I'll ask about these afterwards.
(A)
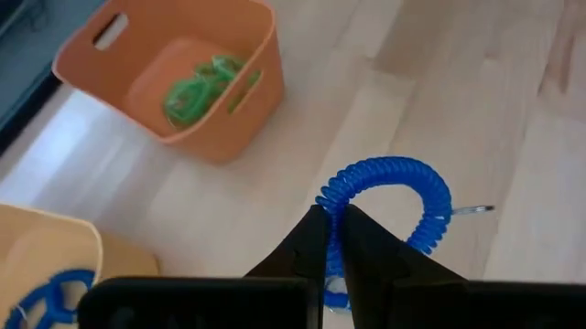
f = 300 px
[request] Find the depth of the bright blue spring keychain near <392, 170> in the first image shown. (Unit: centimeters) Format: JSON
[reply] {"value_cm": 10.5}
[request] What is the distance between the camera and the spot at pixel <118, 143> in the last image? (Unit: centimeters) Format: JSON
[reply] {"value_cm": 33.1}
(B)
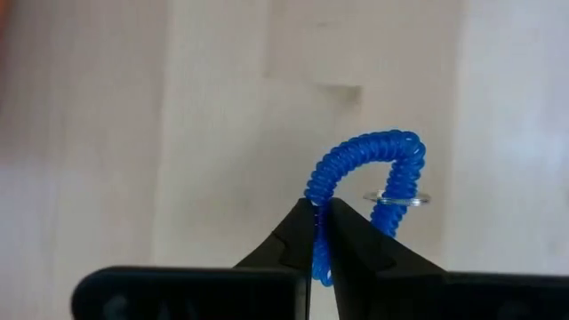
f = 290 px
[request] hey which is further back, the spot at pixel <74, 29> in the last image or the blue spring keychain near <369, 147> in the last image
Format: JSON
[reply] {"value": "spot at pixel <74, 29> in the last image"}
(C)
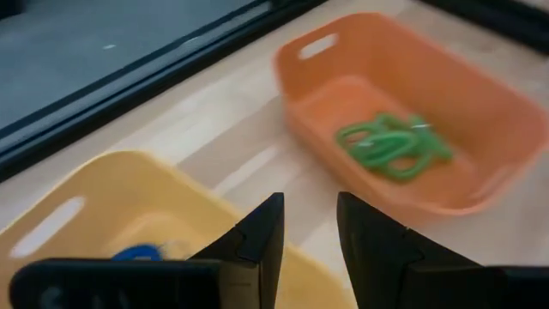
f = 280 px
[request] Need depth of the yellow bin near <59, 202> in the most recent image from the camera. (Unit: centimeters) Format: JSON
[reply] {"value_cm": 18.3}
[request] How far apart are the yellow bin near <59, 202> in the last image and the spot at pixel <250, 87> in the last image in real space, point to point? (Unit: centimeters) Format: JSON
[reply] {"value_cm": 22.5}
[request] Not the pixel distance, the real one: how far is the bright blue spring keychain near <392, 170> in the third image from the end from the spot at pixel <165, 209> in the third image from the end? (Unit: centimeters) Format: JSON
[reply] {"value_cm": 24.2}
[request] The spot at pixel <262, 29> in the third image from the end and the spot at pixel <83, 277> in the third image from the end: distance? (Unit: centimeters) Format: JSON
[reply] {"value_cm": 27.6}
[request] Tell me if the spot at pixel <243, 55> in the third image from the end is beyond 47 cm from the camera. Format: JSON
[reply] {"value": false}
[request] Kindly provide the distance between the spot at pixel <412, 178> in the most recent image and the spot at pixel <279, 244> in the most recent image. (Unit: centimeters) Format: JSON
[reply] {"value_cm": 22.1}
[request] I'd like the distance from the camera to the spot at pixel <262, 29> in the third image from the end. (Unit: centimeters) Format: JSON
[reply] {"value_cm": 26.6}
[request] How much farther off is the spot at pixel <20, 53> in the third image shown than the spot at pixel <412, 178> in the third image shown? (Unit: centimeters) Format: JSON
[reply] {"value_cm": 151.5}
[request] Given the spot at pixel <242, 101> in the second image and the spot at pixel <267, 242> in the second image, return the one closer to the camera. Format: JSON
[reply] {"value": "spot at pixel <267, 242> in the second image"}
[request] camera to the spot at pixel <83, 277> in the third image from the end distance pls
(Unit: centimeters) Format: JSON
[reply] {"value_cm": 26.4}
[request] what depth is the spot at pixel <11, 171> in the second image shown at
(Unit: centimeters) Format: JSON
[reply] {"value_cm": 13.4}
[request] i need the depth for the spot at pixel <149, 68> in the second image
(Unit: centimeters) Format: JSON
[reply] {"value_cm": 13.4}
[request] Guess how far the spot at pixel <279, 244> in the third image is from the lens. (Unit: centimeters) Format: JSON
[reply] {"value_cm": 9.0}
